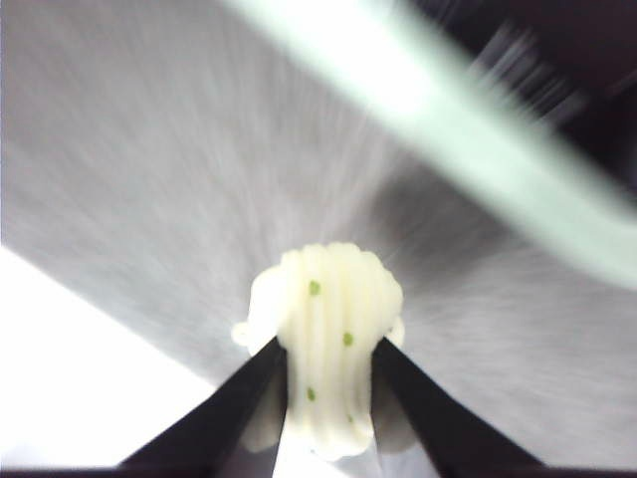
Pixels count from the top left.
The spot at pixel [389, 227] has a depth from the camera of 7.5in.
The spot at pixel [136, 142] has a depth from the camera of 7.6in.
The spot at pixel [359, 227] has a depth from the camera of 7.6in.
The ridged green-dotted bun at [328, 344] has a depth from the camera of 4.2in.
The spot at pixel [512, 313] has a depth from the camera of 7.6in.
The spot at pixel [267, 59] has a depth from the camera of 7.0in.
